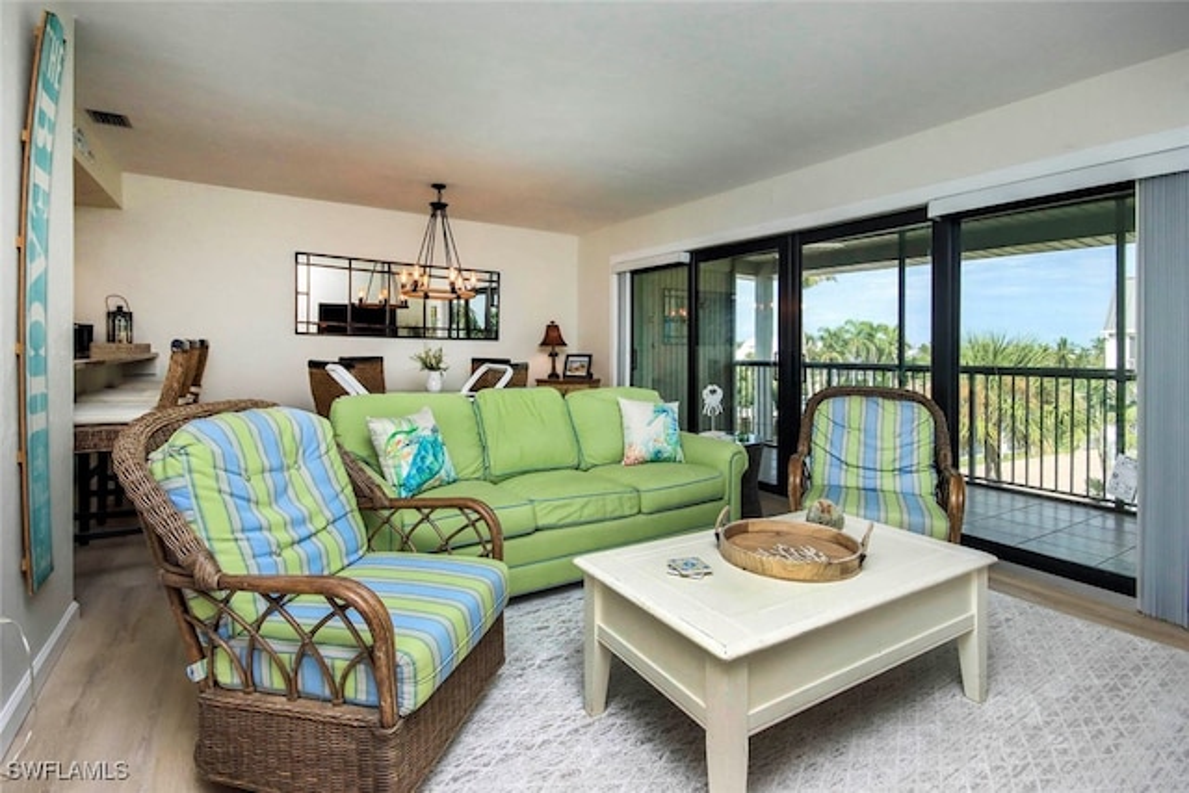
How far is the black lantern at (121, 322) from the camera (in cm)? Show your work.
Edge pixels: (119, 294), (119, 344)
Actual size ≈ 37.8 cm
Apparent size = 344 - 294 = 50 px
Focal length ≈ 590 px
Depth = focal length · actual size / apparent size = 590 · 37.8 / 50 = 446.0 cm
